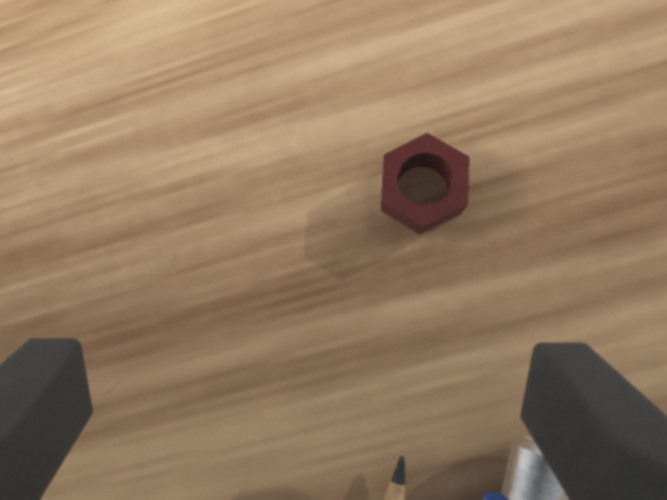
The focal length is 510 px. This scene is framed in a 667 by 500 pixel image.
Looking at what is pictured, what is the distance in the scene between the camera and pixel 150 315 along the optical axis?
0.13 m

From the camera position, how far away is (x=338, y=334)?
123 millimetres

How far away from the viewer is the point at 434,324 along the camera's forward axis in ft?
0.40

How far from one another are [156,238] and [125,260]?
10 millimetres

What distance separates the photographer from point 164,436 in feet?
0.40

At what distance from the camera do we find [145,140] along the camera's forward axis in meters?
0.14

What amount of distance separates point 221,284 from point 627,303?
0.10 meters

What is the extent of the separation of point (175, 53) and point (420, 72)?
67 mm

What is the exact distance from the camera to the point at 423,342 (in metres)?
0.12

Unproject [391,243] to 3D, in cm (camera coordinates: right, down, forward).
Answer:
(1.4, -0.1, 12.5)

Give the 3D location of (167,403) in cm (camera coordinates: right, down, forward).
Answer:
(-4.1, 3.8, 12.3)

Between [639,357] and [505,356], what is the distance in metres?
0.03

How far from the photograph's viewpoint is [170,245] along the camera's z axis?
13.0cm

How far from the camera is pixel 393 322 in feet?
0.40

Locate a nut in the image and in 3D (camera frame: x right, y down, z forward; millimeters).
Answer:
[428,159], at (22, -22, 121)
